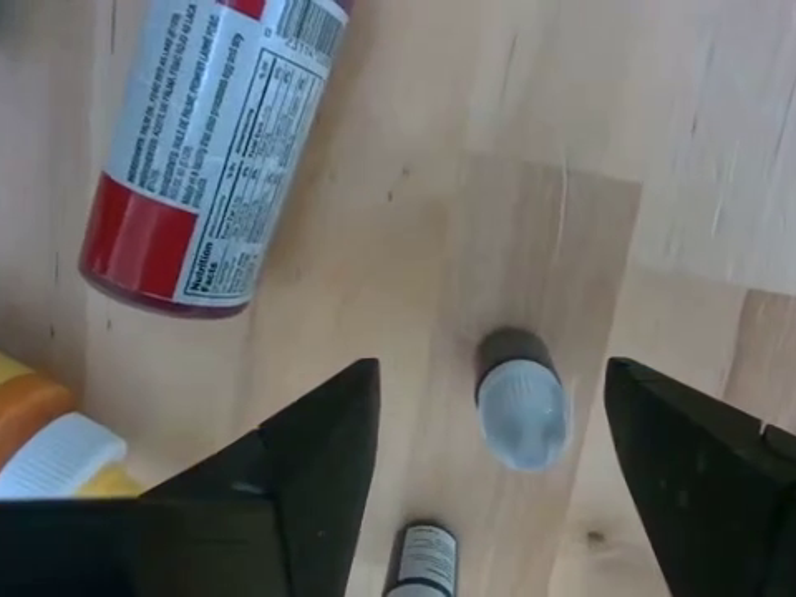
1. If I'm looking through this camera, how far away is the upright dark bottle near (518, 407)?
0.100 m
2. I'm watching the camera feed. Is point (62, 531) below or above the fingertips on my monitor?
below
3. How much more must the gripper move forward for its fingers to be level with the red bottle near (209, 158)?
0.006 m
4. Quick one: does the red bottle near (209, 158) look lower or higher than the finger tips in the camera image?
higher
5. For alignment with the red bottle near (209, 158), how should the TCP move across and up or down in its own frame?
0.055 m left and 0.045 m up
